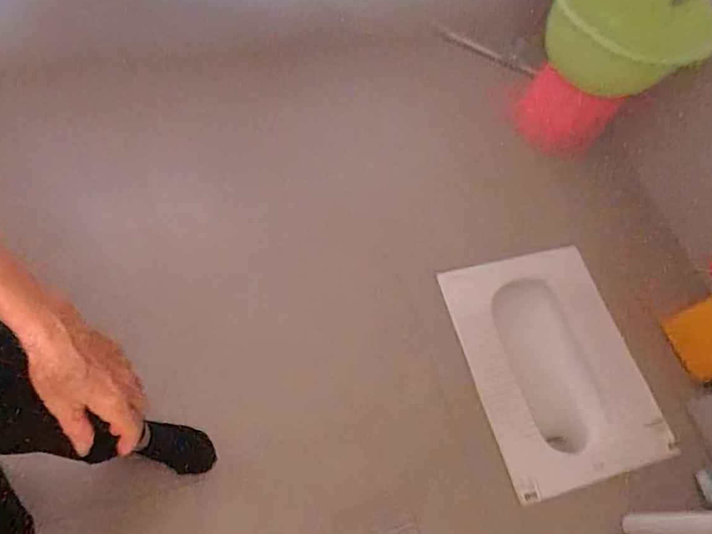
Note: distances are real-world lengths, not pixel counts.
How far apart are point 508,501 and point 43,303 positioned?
1.088 metres

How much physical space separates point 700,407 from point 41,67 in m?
1.621

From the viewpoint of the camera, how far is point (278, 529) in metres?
1.087

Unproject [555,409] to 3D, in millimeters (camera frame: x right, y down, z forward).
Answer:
(537, 385, 1332)

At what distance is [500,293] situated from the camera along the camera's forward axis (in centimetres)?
142.6

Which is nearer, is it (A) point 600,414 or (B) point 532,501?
(B) point 532,501

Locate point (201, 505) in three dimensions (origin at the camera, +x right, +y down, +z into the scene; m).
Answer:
(-0.343, 0.531, 1.074)

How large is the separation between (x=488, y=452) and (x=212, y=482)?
64.9 cm

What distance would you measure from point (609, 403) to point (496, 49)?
3.899 feet

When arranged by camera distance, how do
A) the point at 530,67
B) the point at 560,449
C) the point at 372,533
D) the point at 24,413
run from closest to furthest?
1. the point at 24,413
2. the point at 372,533
3. the point at 560,449
4. the point at 530,67

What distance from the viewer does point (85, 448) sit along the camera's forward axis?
1.370 feet

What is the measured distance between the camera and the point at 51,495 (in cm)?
103.1

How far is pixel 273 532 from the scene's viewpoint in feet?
3.557

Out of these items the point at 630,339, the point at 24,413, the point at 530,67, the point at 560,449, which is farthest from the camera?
the point at 530,67

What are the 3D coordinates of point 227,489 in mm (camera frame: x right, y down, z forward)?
(-294, 511, 1108)

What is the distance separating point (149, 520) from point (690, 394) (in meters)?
1.345

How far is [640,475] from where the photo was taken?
119.8 cm

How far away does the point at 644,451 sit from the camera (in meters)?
1.247

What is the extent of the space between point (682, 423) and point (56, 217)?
62.22 inches

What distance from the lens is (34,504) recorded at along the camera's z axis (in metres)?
1.022

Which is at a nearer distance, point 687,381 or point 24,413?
point 24,413

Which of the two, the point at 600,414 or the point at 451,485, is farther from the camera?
the point at 600,414

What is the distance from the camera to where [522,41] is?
1658 mm
